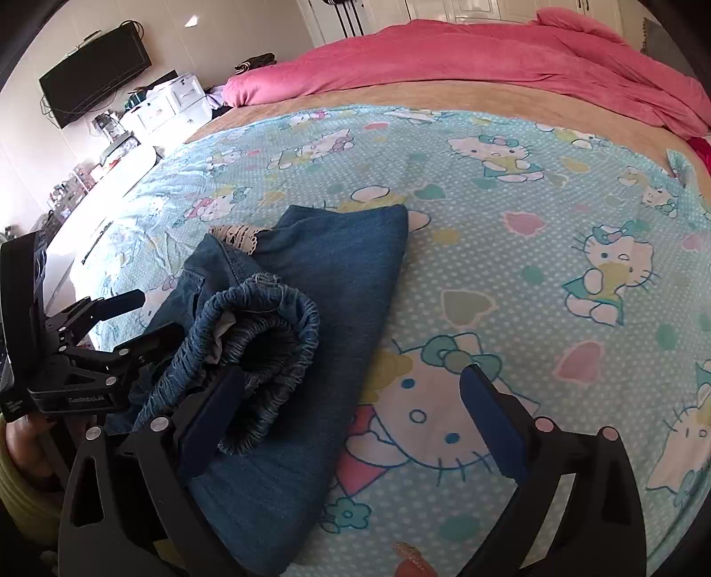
foreground pick, the ruched elastic waistband @ (267, 329) vs the point at (404, 308) ... ruched elastic waistband @ (267, 329)
the point at (246, 247) distance from lens (cm) ... 20
camera-nearest of the point at (296, 334) and the point at (230, 383) ... point at (230, 383)
z offset the point at (341, 185) from the point at (264, 414) (cm) ... 15
the point at (565, 315) depth value (cm) ... 13
